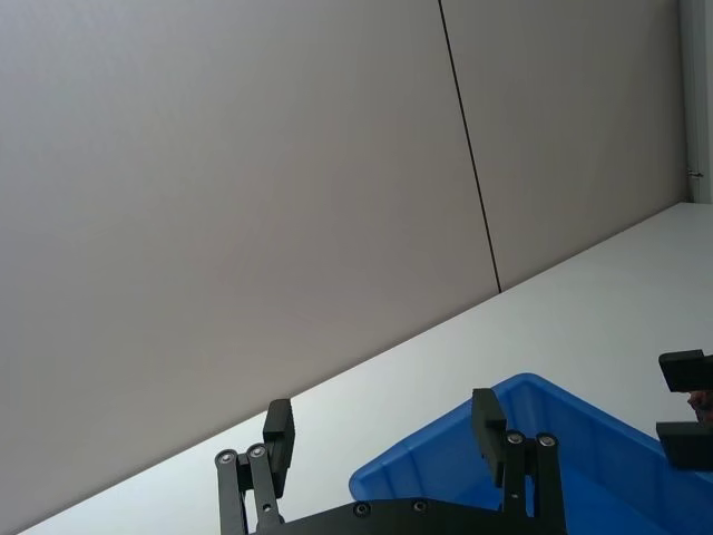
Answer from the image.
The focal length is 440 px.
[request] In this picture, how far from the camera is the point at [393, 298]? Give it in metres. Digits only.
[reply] 0.634
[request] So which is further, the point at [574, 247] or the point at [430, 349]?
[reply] point at [574, 247]
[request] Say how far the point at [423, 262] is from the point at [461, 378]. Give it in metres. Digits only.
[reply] 0.192
